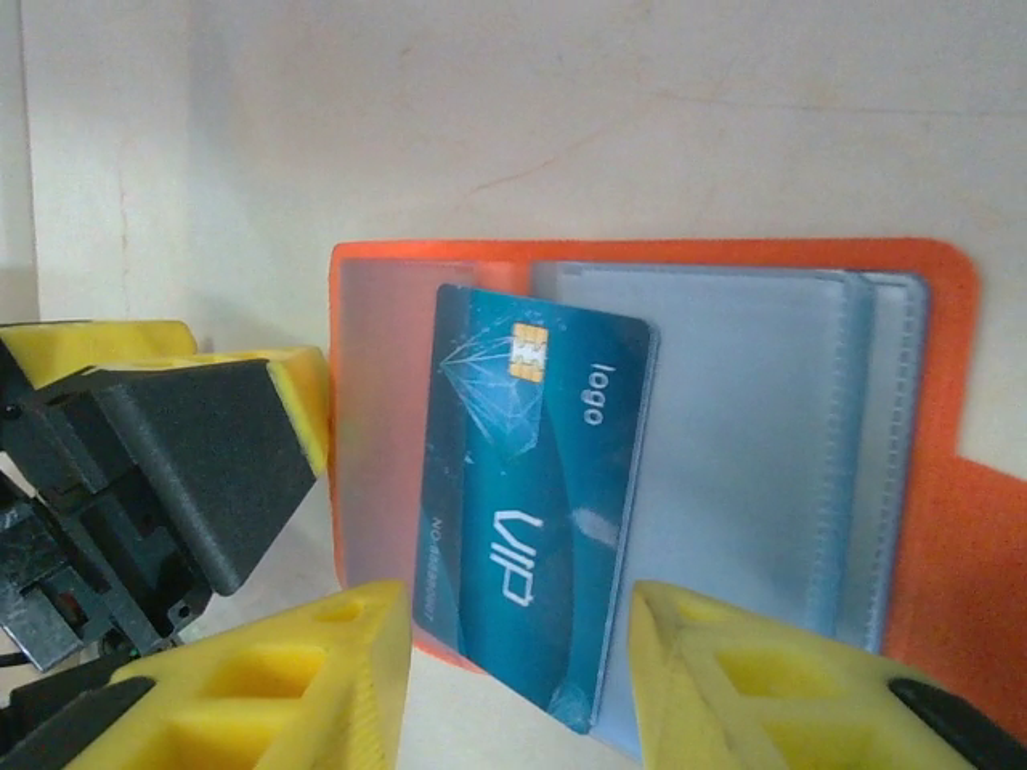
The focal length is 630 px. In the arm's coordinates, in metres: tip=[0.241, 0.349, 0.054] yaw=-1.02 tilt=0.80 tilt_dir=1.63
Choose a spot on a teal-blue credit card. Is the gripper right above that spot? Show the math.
Teal-blue credit card: pixel (530, 482)
Where the gripper would land: (642, 547)
Offset right in the picture ≈ -0.025 m
Offset up in the picture ≈ 0.008 m
Picture right, in the arm's axes = (cos(yaw), sin(yaw)) = (cos(-1.02), sin(-1.02)) = (0.523, -0.852)
Picture up, in the arm's axes = (-sin(yaw), cos(yaw)) = (0.852, 0.523)
Move = offset right · picture right + offset up · picture up = -0.025 · (0.523, -0.852) + 0.008 · (0.852, 0.523) = (-0.006, 0.025) m
Target = tip + move = (0.241, 0.349) + (-0.006, 0.025) = (0.235, 0.374) m
Length of the move = √((-0.006)² + 0.025²) = 0.026 m
Lined up (within 0.02 m)? 0.026 ≥ 0.02, so no
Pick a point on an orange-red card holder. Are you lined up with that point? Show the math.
Orange-red card holder: pixel (933, 530)
Where the gripper would land: (642, 547)
Offset right in the picture ≈ 0.046 m
Offset up in the picture ≈ 0.013 m
Picture right, in the arm's axes = (cos(yaw), sin(yaw)) = (cos(-1.02), sin(-1.02)) = (0.523, -0.852)
Picture up, in the arm's axes = (-sin(yaw), cos(yaw)) = (0.852, 0.523)
Move = offset right · picture right + offset up · picture up = 0.046 · (0.523, -0.852) + 0.013 · (0.852, 0.523) = (0.035, -0.032) m
Target = tip + move = (0.241, 0.349) + (0.035, -0.032) = (0.276, 0.317) m
Length of the move = √(0.035² + (-0.032)²) = 0.047 m
Lined up (within 0.02 m)? 0.047 ≥ 0.02, so no
